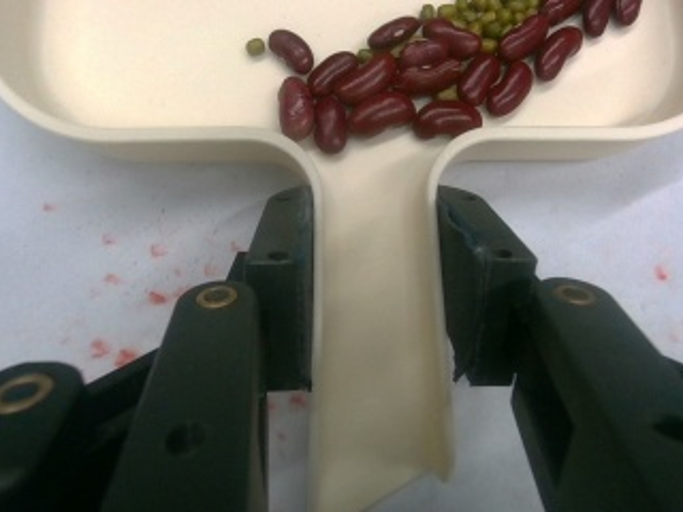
Pixel (344, 406) is how far from the camera? Round it. Answer in a sentence. Answer: The camera is 10 centimetres from pixel (344, 406).
If I'm looking through this camera, how far away is pixel (257, 120)? Round it. Tell me briefly. Answer: 11 centimetres or so.
Range to pixel (120, 276)? Round it. Tell me briefly. Answer: About 11 centimetres from the camera.
distance camera pixel (649, 92)
Round it. Tell me briefly. Answer: 11 centimetres or so.
Estimate the distance from the camera to pixel (398, 120). Round it. Tell me briefly. Answer: Depth: 10 centimetres.
